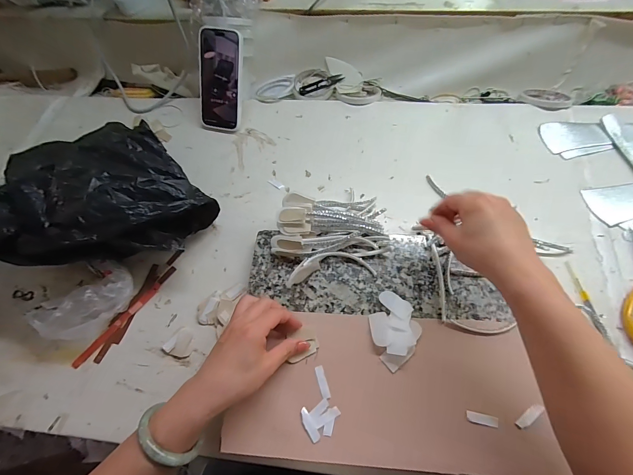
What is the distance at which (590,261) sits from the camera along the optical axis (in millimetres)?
422

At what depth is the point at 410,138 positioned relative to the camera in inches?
21.66

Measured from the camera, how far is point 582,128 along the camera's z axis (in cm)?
53.2

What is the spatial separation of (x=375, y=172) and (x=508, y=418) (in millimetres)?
386

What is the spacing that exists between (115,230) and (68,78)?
2.200 ft

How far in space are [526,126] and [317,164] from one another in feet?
1.267

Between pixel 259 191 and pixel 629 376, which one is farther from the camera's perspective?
pixel 259 191

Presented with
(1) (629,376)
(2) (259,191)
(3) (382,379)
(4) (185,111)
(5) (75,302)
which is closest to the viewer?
(1) (629,376)

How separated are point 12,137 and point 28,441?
1004 millimetres

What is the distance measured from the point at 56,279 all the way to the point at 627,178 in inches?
35.36

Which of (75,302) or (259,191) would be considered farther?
(259,191)

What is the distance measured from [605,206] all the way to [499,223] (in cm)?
33.3

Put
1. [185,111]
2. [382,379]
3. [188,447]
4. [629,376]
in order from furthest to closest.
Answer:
1. [185,111]
2. [382,379]
3. [188,447]
4. [629,376]

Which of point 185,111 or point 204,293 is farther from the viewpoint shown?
point 185,111

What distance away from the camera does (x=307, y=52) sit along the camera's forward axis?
25.35 inches

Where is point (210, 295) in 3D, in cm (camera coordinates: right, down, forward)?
(-15.5, 8.5, 43.3)

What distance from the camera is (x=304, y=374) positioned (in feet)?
1.171

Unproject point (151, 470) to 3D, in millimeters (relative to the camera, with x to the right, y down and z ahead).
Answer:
(-156, 221, 282)

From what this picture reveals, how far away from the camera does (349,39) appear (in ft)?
2.042

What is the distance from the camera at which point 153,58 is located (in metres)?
0.726

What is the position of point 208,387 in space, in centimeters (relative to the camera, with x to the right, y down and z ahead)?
(-10.6, 14.7, 29.1)

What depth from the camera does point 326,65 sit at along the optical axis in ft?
2.147

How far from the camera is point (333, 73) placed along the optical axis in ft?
2.164
